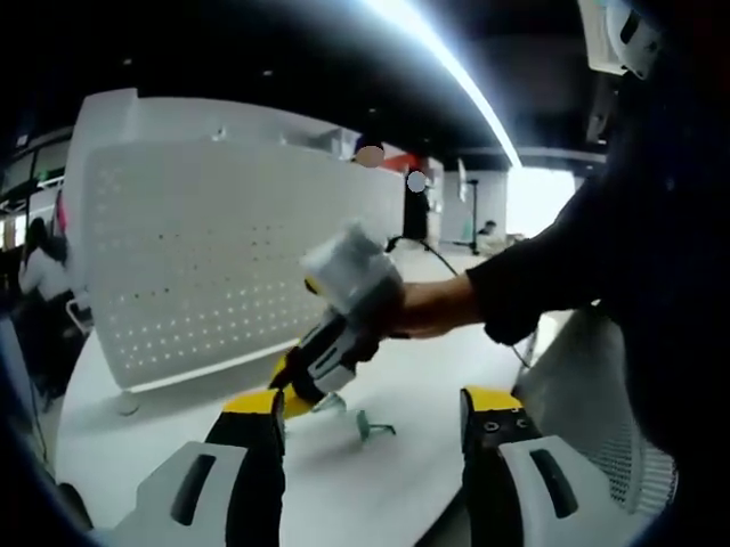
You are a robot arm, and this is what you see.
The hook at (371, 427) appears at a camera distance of 10 in.
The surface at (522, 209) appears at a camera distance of 170 in.
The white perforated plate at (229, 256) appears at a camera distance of 13 in.
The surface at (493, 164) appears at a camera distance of 180 in.
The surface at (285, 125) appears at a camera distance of 101 in.
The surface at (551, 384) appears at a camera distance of 10 in.
